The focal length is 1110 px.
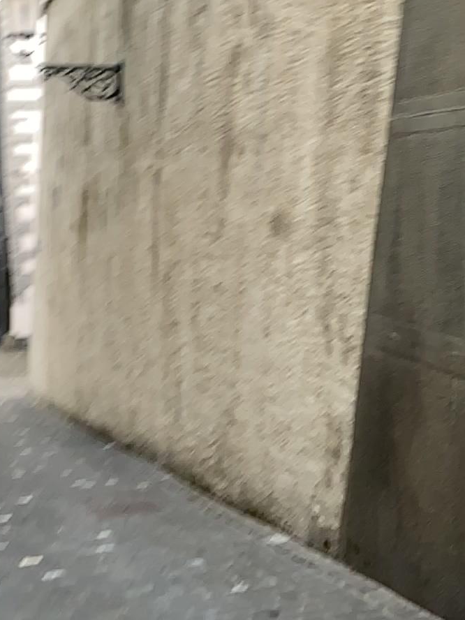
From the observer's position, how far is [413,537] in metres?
4.41

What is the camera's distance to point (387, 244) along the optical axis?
14.9 feet

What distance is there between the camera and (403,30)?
433 cm

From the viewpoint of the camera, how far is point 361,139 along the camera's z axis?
483 centimetres

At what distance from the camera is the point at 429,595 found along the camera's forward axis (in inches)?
168

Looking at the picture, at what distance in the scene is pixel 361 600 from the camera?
186 inches
